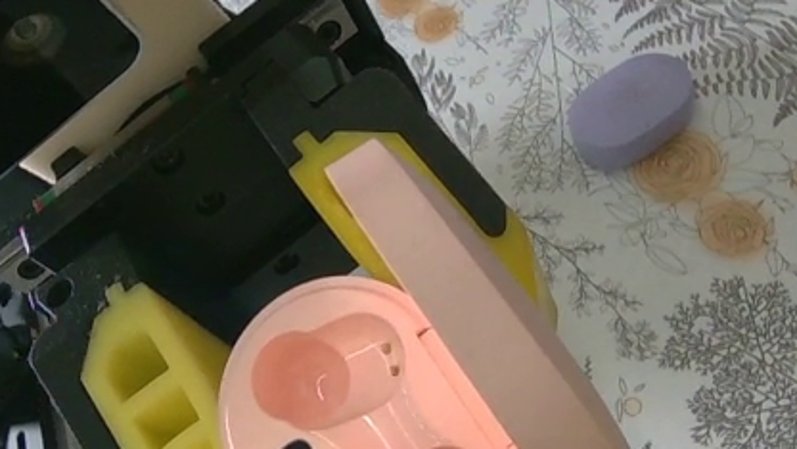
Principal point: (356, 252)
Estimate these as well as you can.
Give the position of the purple egg-shaped pebble in the camera frame (x forward, y right, z up), in centimetres.
(34.1, 13.1, 6.9)
